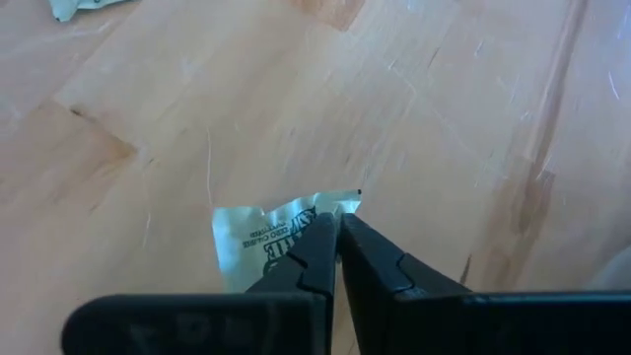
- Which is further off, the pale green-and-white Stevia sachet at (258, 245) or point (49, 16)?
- When the pale green-and-white Stevia sachet at (258, 245) and point (49, 16) are compared by camera distance, the farther is point (49, 16).
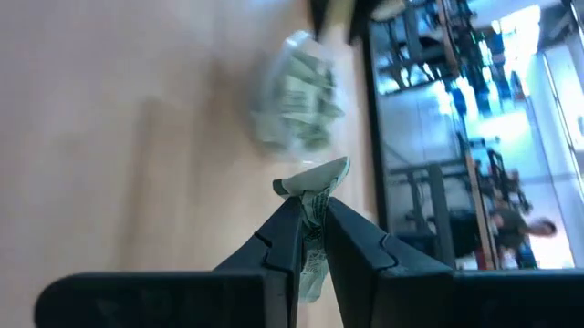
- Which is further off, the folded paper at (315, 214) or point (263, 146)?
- When the folded paper at (315, 214) and point (263, 146) are compared by camera distance, the farther is point (263, 146).
